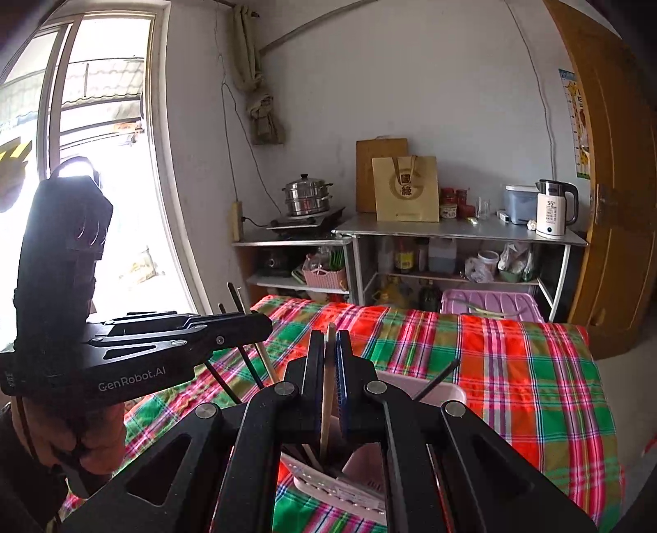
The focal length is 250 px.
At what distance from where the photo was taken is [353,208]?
60.41 inches

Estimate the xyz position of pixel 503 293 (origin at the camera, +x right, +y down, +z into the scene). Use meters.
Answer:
(0.964, 0.101, 1.132)

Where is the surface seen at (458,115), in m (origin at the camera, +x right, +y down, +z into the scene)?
(0.729, -0.881, 1.048)

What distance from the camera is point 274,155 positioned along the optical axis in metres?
1.599

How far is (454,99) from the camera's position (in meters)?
1.015

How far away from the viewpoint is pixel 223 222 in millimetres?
1352

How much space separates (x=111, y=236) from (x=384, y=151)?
3.299 m

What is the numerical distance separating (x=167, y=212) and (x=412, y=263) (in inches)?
54.30

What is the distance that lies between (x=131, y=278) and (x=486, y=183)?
13.784 feet

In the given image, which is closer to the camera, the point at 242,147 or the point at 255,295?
the point at 242,147

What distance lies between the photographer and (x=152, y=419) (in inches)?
11.79

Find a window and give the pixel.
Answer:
[118, 164]

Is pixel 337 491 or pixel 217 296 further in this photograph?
pixel 217 296

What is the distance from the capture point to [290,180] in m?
1.632

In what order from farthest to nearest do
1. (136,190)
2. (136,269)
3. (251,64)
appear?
1. (136,269)
2. (136,190)
3. (251,64)

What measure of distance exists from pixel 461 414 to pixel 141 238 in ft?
13.506

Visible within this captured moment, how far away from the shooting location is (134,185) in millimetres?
2422

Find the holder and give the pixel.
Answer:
[431, 394]

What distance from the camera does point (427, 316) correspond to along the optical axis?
0.487 metres
